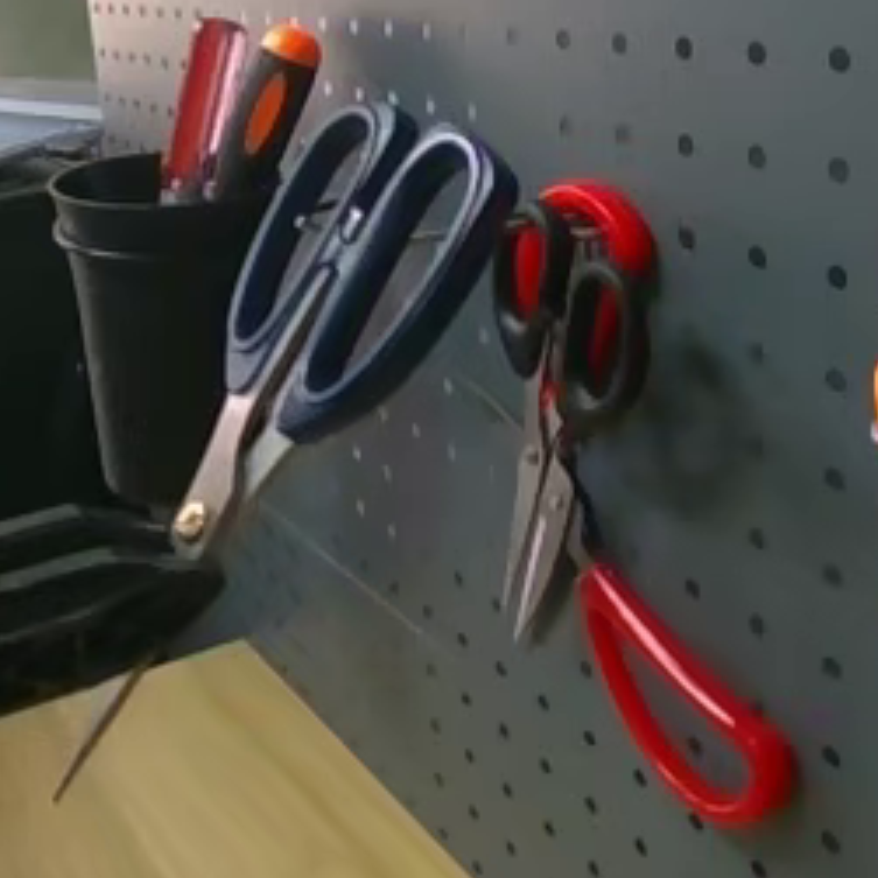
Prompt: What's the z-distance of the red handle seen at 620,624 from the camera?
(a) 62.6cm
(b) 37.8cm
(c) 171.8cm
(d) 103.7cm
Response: b

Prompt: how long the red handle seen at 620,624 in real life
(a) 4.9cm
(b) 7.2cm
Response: b

